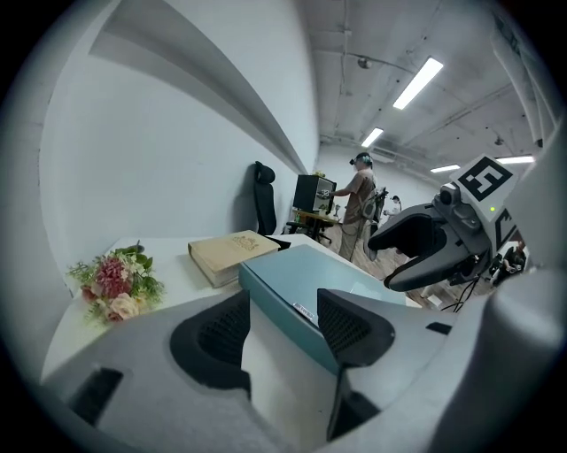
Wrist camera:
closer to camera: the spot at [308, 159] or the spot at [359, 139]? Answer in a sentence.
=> Between the spot at [308, 159] and the spot at [359, 139], the lens is nearest to the spot at [308, 159].
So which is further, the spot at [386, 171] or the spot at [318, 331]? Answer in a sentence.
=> Between the spot at [386, 171] and the spot at [318, 331], the more distant from the lens is the spot at [386, 171].
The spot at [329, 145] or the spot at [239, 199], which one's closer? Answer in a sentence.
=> Checking the spot at [239, 199] against the spot at [329, 145], the one with less depth is the spot at [239, 199].
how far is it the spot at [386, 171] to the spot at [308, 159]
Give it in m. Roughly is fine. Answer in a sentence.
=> The 3D distance between the spot at [386, 171] and the spot at [308, 159] comes to 3.4 m.
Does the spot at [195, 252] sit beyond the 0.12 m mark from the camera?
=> yes
